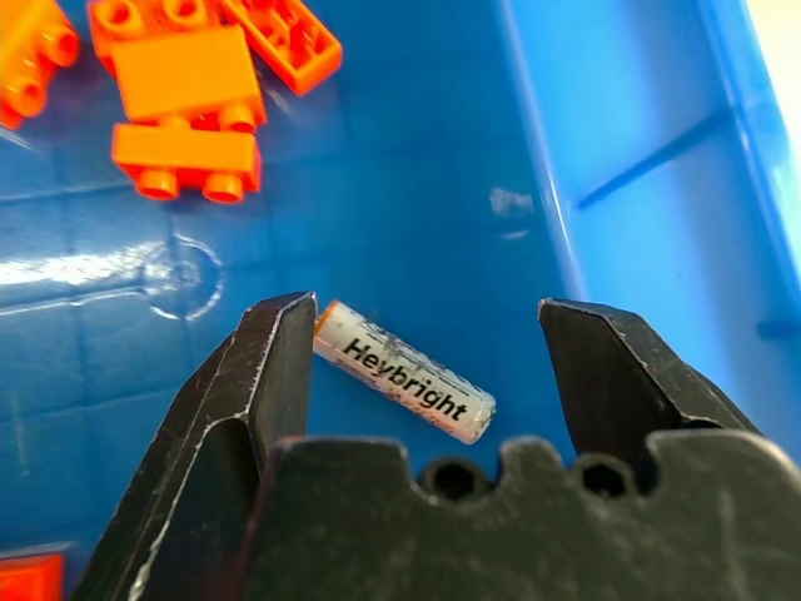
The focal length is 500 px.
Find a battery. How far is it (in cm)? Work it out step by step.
Location: (403, 387)
Edges: (388, 396), (416, 351)
Size in pixels = √((416 - 388)² + (396 - 351)²) = 53 px
Physical size ≈ 1.3 cm
Distance from the camera = focal length · physical size / size in pixels = 500 · 1.3 / 53 = 12.3 cm
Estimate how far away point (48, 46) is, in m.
0.12
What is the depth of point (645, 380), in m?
0.07
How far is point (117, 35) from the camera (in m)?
0.12
